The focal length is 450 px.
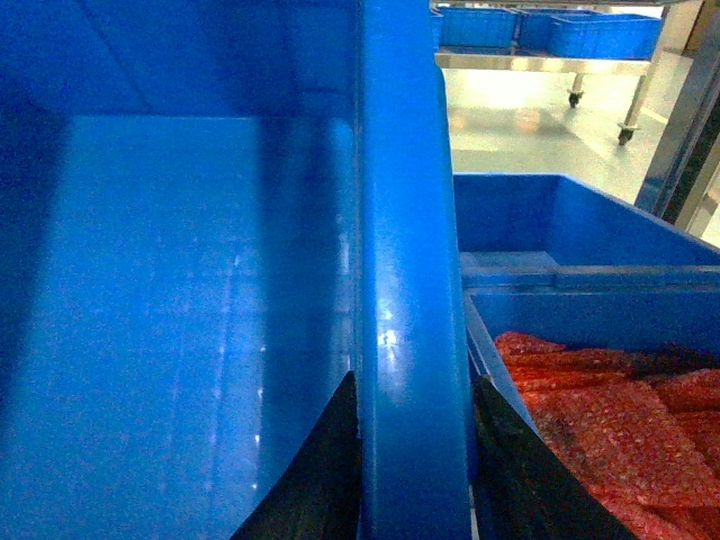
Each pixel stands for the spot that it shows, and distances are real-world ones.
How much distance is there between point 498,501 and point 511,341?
16.01 inches

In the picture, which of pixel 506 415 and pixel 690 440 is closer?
pixel 506 415

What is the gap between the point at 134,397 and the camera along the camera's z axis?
0.717 ft

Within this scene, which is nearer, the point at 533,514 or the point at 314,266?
the point at 533,514

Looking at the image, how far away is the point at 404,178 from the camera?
0.085 metres

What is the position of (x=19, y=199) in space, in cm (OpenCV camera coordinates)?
(-19.7, -4.5, 25.5)

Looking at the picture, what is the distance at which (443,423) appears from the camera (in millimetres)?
74

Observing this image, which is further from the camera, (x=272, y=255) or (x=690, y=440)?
(x=690, y=440)

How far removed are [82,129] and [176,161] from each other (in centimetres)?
6.3

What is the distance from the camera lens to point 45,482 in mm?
203

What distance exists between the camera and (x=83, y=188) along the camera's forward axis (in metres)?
0.260

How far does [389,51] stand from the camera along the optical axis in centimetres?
9.8

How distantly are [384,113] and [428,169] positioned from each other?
16 mm

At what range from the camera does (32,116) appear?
0.889ft

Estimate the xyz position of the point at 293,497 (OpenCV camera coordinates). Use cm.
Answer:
(-1.0, 3.1, 6.4)

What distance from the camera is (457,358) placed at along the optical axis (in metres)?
0.077

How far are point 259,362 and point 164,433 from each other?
54mm

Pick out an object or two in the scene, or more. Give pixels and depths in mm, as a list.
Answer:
- box (170,314): 235 mm
